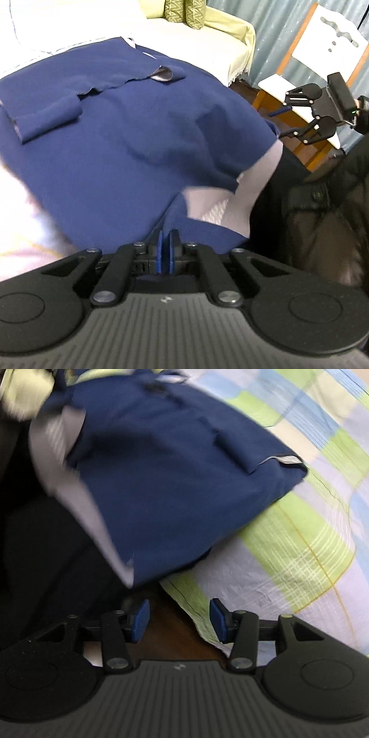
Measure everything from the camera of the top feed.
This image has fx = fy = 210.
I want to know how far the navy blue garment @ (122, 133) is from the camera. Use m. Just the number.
0.248

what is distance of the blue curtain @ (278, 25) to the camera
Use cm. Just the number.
122.0

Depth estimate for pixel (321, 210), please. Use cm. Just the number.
22.5

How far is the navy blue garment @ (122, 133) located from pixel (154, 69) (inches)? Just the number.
7.4

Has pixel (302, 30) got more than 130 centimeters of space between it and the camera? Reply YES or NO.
NO

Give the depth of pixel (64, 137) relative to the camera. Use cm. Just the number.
21.0

